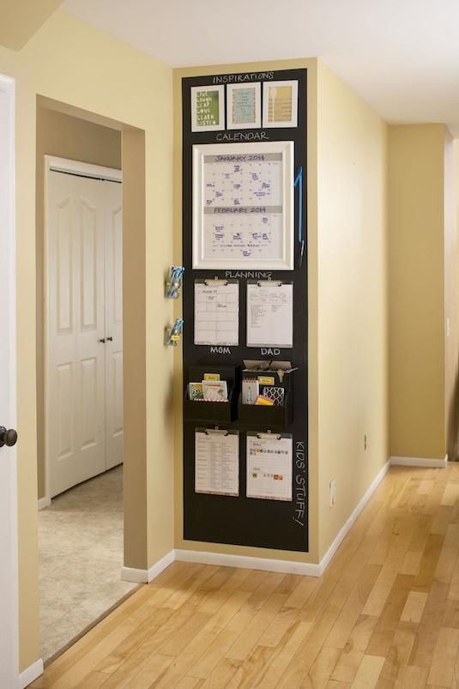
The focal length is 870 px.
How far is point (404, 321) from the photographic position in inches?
246

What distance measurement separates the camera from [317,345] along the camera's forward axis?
159 inches

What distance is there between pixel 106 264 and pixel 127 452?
2.26 metres

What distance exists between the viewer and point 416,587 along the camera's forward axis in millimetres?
3961

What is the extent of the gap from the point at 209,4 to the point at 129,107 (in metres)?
0.70

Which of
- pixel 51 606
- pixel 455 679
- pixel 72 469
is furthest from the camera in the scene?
pixel 72 469

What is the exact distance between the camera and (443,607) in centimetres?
372

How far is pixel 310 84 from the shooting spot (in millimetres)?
3957

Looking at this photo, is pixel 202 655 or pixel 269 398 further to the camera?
pixel 269 398

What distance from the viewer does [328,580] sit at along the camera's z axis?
405 cm

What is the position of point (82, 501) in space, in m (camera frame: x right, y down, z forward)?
(-0.92, 0.98, 5.42)

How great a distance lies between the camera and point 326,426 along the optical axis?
4.24 m

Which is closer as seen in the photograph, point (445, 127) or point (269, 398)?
point (269, 398)

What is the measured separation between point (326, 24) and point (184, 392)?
1799 millimetres

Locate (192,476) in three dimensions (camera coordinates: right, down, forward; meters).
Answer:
(-0.18, 0.65, 4.28)

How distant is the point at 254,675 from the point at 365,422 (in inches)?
94.8

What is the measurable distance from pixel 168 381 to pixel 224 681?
1.55 metres

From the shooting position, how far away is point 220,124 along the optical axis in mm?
4098

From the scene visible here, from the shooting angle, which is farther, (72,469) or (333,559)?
(72,469)

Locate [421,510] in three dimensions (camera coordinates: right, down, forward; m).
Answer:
(1.15, 0.99, 5.18)

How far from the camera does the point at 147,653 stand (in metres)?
3.29

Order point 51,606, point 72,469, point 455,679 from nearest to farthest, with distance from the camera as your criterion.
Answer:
point 455,679, point 51,606, point 72,469

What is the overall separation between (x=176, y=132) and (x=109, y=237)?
1.98 m
